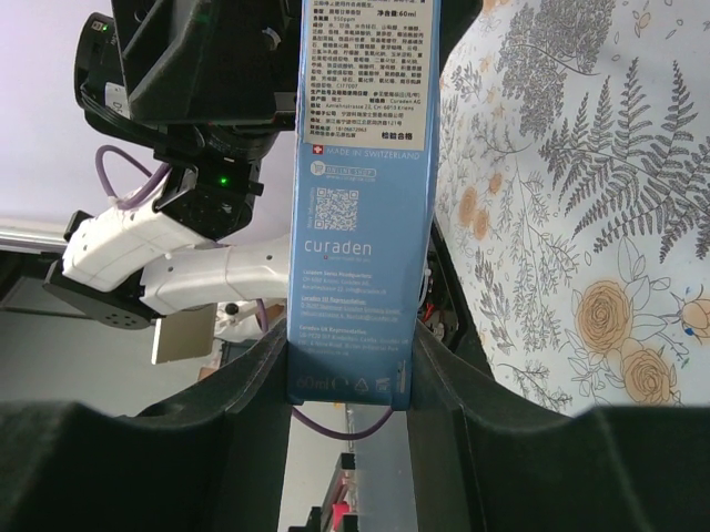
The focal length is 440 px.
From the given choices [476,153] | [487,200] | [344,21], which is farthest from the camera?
[476,153]

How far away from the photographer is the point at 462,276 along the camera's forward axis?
0.421 metres

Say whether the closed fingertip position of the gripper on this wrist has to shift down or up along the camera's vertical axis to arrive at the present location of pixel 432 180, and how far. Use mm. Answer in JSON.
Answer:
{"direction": "up", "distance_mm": 44}

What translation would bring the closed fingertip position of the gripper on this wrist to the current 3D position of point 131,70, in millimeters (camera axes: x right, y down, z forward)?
(-83, -94, 12)

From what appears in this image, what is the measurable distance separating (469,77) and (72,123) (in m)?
0.597

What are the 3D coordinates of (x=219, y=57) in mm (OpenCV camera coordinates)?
(-49, -77, 155)

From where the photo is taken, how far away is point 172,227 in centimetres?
36.4

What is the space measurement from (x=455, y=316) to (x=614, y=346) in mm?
198

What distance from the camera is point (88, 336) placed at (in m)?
2.635

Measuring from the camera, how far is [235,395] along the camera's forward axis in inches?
3.21

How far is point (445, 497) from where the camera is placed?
7.1 cm

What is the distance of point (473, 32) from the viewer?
1.539ft

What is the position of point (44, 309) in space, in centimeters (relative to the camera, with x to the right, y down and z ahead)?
(-195.0, 24.4, 270.7)

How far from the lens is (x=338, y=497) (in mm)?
848

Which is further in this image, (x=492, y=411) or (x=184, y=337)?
(x=184, y=337)

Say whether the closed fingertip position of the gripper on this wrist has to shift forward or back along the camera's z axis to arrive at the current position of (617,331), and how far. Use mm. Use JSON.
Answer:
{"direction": "forward", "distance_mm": 73}

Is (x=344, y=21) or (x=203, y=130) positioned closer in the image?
(x=344, y=21)

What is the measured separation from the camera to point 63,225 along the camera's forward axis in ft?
2.702

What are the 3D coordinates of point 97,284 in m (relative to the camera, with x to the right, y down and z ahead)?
(-0.269, 0.014, 0.449)

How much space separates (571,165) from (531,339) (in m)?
0.117

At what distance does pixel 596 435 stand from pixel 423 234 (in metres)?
0.089

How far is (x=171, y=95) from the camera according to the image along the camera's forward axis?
15.5 centimetres

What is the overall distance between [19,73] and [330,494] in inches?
35.18

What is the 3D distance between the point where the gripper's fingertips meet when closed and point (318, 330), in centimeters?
3.1

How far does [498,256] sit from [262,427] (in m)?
0.306

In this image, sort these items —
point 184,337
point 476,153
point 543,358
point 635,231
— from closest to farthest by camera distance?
point 635,231, point 543,358, point 476,153, point 184,337

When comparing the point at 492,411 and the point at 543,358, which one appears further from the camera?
the point at 543,358
